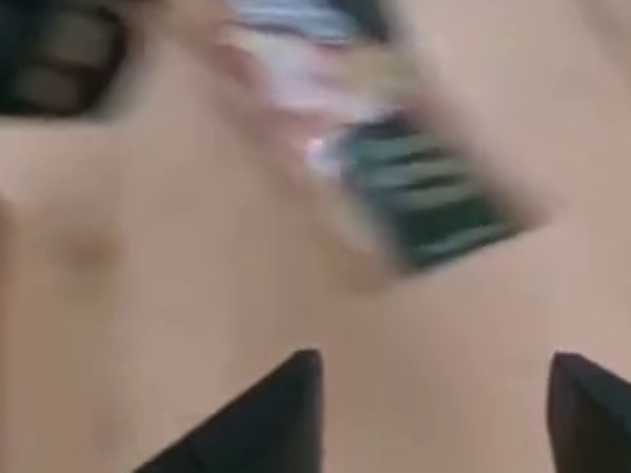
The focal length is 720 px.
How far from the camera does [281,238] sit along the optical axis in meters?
0.314

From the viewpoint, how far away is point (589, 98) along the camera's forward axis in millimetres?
307

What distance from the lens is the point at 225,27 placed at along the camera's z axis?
0.164m

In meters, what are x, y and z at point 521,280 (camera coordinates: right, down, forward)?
(0.077, 0.017, 0.266)

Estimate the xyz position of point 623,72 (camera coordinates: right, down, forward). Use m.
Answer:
(0.135, -0.072, 0.310)

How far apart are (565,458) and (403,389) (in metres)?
0.163

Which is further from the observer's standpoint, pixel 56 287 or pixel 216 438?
pixel 56 287

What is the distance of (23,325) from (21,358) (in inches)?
0.69

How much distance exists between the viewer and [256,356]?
0.926 ft

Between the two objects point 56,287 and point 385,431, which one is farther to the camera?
point 56,287

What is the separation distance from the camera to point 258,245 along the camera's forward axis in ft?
1.034

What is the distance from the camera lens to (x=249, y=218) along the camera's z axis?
327mm

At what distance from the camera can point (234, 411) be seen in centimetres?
8.4

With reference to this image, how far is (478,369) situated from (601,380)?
16.3 centimetres

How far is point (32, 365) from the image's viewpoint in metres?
0.314

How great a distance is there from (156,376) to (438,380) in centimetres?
11.3

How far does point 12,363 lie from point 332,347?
14.4 centimetres

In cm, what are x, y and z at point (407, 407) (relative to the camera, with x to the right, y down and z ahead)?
(3.3, 6.0, 25.0)

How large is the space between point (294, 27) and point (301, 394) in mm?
93

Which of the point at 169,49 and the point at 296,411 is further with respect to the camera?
the point at 169,49

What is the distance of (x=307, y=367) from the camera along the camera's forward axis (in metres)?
0.099

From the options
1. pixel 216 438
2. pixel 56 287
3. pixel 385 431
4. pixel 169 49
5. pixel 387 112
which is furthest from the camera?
pixel 169 49

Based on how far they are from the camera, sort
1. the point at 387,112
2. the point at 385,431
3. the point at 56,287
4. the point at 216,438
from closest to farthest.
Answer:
the point at 216,438, the point at 387,112, the point at 385,431, the point at 56,287
